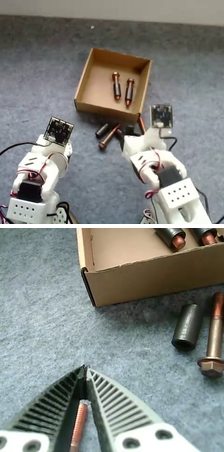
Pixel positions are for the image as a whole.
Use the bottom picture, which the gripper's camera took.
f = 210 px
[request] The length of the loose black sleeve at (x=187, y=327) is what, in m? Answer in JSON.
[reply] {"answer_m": 0.038}
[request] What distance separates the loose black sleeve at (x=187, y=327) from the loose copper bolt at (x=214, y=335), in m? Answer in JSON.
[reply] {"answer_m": 0.022}
